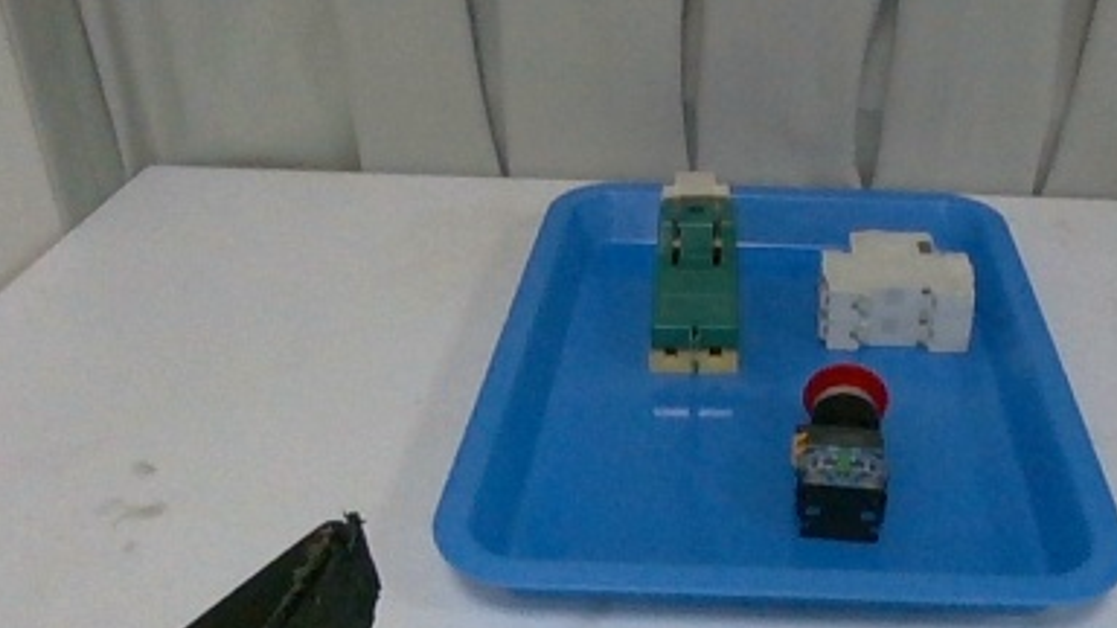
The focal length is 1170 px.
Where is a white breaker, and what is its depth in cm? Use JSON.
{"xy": [891, 292], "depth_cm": 57.6}
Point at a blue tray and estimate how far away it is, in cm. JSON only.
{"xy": [609, 475], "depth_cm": 50.6}
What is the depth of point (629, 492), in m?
0.495
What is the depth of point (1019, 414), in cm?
53.3
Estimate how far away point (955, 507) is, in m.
0.491
